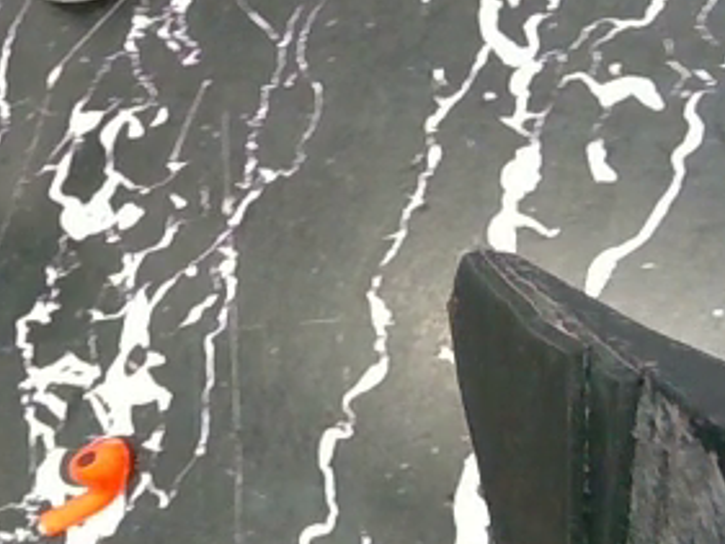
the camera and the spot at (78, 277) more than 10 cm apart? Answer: yes
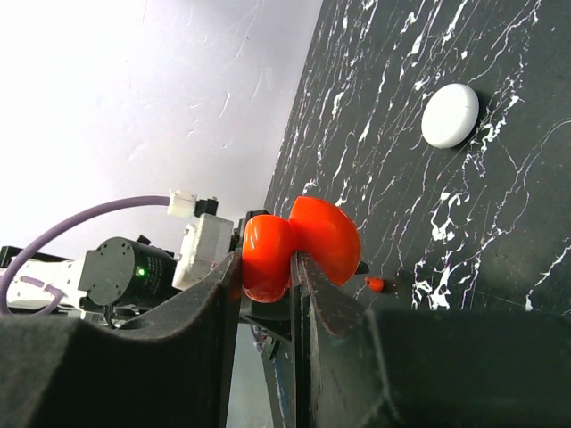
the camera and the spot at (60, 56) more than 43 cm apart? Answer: yes
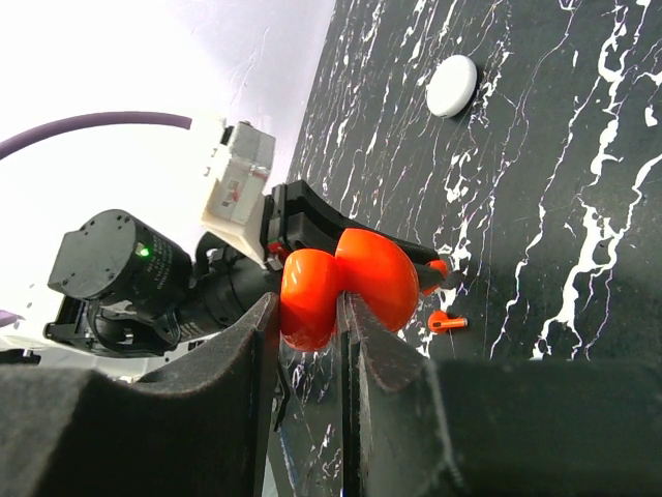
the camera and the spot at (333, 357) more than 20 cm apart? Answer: yes
